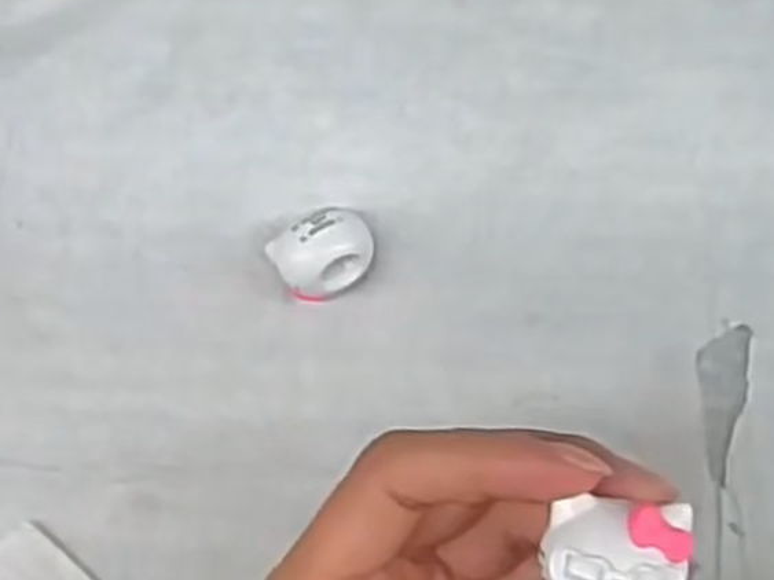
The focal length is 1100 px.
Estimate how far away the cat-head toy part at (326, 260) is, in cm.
29.1
